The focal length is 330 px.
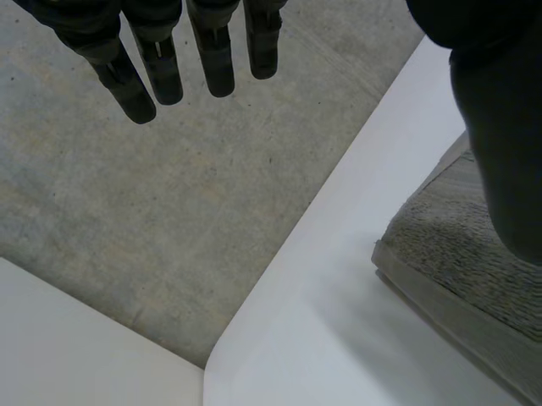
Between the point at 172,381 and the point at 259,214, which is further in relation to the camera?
the point at 259,214

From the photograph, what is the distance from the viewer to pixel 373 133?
0.525m

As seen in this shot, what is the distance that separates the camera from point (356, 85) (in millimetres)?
581

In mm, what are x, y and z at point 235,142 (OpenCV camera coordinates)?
(-61, -105, 552)

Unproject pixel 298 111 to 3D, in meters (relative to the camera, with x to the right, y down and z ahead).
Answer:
(0.046, -0.162, 0.567)

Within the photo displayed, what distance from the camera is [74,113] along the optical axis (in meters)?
0.505

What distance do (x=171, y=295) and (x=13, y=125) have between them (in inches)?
13.88

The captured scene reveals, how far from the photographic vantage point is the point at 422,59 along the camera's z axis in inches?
20.88

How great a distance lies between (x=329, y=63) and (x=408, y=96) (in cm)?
15.5

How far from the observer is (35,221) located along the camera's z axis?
50.7 centimetres

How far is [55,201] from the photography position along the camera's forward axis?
0.510 meters

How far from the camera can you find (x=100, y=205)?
52.3 cm

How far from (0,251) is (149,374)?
29.9 cm

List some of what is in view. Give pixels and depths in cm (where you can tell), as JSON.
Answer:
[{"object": "concrete wall", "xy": [170, 212], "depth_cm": 54.3}, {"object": "counter", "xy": [339, 296]}]

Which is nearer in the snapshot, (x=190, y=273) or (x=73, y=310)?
(x=73, y=310)

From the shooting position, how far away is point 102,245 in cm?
52.9

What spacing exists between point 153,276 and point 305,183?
0.298 metres
